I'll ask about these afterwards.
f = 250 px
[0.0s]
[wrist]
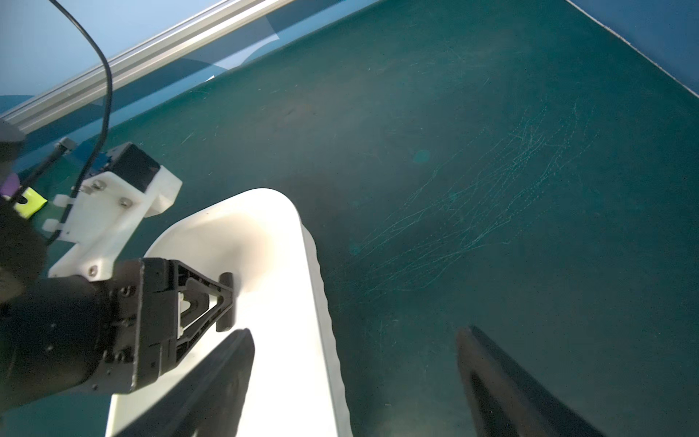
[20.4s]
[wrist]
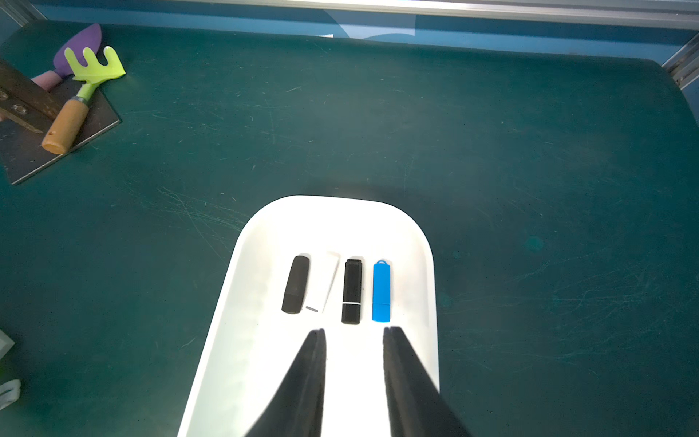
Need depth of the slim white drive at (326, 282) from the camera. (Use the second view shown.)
25.6 cm
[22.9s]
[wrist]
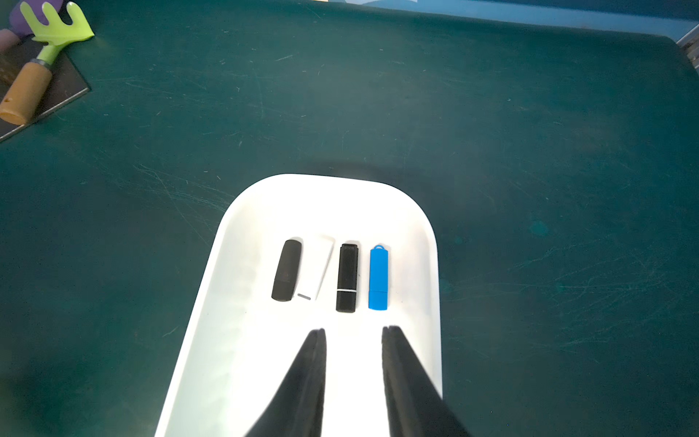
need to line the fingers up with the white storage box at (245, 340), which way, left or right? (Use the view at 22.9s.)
left
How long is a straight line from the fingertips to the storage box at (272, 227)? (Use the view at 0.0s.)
18.5 cm
